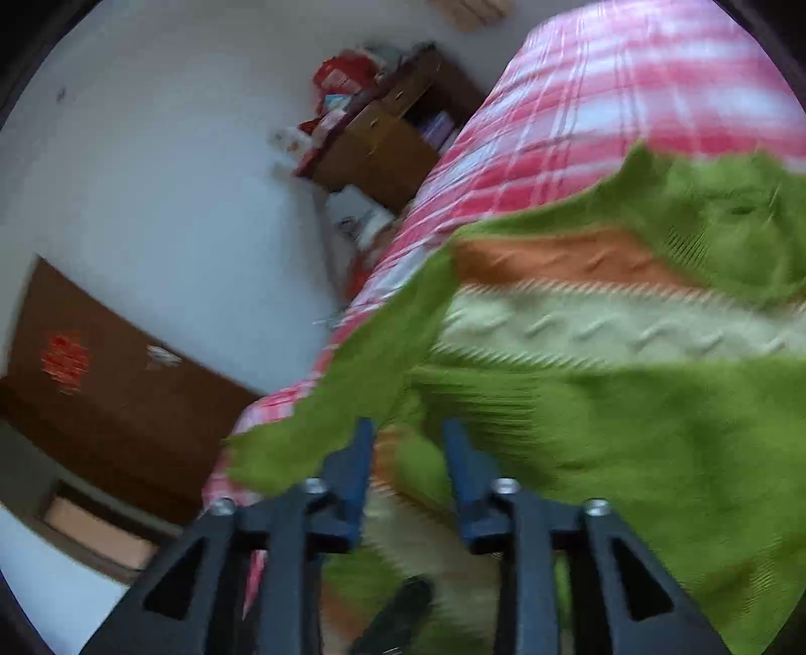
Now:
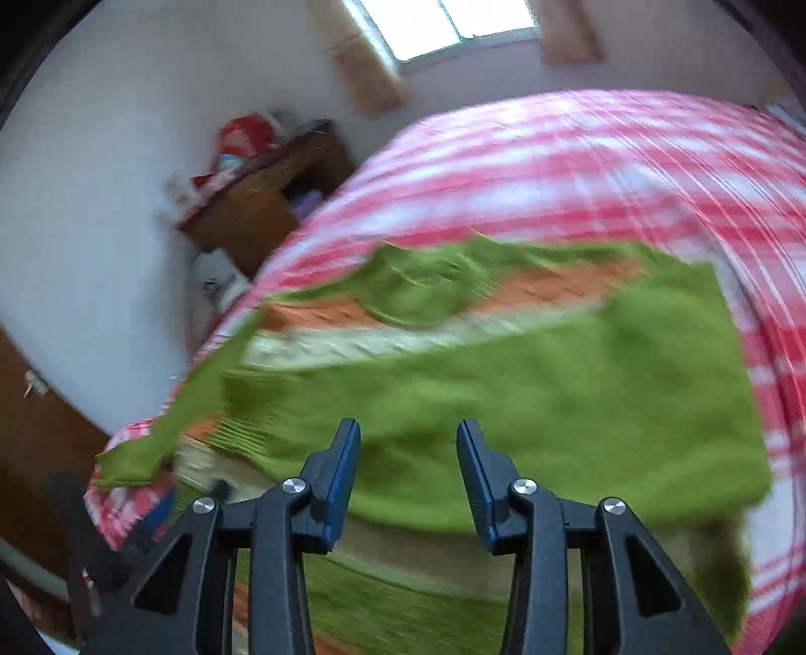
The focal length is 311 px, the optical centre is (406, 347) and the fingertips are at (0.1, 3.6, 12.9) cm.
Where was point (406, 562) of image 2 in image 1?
out of view
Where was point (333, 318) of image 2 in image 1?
[599, 269]
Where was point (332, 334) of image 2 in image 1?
[610, 300]
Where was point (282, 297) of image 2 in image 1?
[480, 226]
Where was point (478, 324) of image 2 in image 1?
out of view
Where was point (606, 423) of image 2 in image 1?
out of view
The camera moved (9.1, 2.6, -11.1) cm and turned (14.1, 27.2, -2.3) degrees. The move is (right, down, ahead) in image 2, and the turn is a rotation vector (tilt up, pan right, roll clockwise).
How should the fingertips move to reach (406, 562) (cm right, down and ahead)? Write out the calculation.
In image 1: out of view, so can't triangulate
Estimated depth ~ 12.2 cm
Right of the camera ~ 0.0 cm
Down from the camera ~ 10.2 cm
Offset = (right, down, depth) - fingertips = (0.0, 10.2, 12.2) - (0.1, 3.6, 12.9) = (-0.1, 6.6, -0.7) cm
Between the fingers? no
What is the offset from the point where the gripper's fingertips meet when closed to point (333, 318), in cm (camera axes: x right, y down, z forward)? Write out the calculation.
In image 1: (599, 269)
Lens distortion: too large to triangulate
Estimated depth ~ 27.4 cm
Right of the camera ~ -6.6 cm
Down from the camera ~ -2.6 cm
Offset = (right, down, depth) - fingertips = (-6.6, -2.6, 27.4) - (0.1, 3.6, 12.9) = (-6.7, -6.2, 14.5) cm
Between the fingers? no
